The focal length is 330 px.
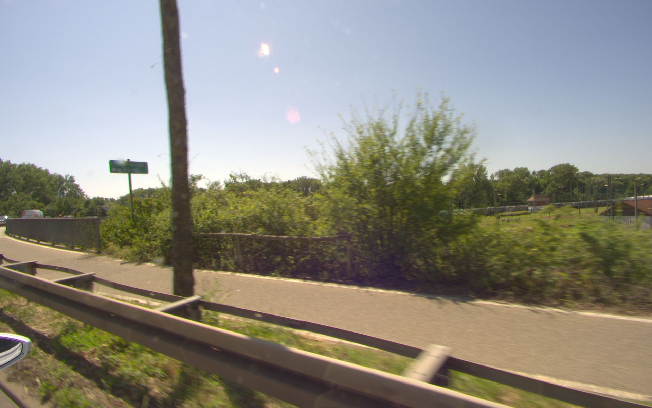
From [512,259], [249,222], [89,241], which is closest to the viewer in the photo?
[512,259]

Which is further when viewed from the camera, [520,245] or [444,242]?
[444,242]

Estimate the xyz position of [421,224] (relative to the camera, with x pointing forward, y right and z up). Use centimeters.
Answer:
(537, 154, -22)

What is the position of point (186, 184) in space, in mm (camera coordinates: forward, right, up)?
(3405, -1426, 254)

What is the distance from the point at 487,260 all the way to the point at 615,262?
165 cm

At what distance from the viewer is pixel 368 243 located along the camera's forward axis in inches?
242

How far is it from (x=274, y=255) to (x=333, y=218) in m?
1.39

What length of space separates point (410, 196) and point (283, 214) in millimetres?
2775

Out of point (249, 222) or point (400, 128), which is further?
point (249, 222)

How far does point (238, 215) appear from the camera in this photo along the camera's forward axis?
6977mm

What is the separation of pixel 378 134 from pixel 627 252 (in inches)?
149

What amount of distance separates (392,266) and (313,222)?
1821 millimetres

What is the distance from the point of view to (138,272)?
6.94m

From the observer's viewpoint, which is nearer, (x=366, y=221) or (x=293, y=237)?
(x=366, y=221)

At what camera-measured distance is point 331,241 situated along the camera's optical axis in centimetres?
600

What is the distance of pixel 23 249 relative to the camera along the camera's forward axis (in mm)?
11627

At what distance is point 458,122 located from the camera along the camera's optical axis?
5396mm

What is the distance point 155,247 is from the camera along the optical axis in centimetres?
869

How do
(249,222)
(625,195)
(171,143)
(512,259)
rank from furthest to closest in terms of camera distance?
(249,222), (625,195), (512,259), (171,143)

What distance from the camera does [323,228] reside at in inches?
241

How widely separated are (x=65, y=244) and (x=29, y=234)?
5.64m

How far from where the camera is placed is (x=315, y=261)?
6.00m

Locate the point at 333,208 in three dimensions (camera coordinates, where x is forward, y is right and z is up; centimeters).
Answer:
(585, 12, 3)
